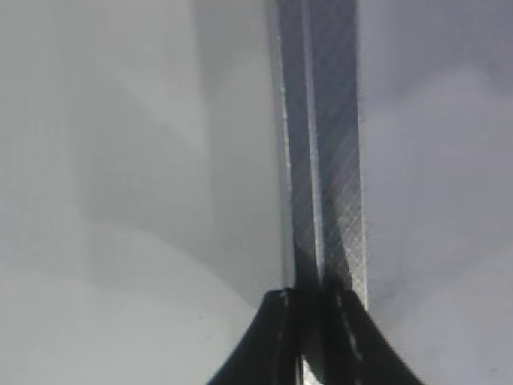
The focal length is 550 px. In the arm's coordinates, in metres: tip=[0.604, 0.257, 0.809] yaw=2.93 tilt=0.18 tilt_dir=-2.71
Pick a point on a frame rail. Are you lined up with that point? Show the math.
Frame rail: at (323, 137)
Where the gripper would land: (309, 321)
Offset right in the picture ~ 0.002 m
Offset up in the picture ~ 0.043 m
Picture right, in the arm's axes = (cos(yaw), sin(yaw)) = (cos(2.93), sin(2.93)) = (-0.978, 0.210)
Picture up, in the arm's axes = (-sin(yaw), cos(yaw)) = (-0.210, -0.978)
Move = offset right * picture right + offset up * picture up = 0.002 * (-0.978, 0.210) + 0.043 * (-0.210, -0.978) = (-0.011, -0.042) m
Target = tip + move = (0.604, 0.257) + (-0.011, -0.042) = (0.593, 0.215) m
Distance to move = sqrt((-0.011)**2 + (-0.042)**2) = 0.043 m
Lined up (within 0.02 m)? 0.043 >= 0.02, so no
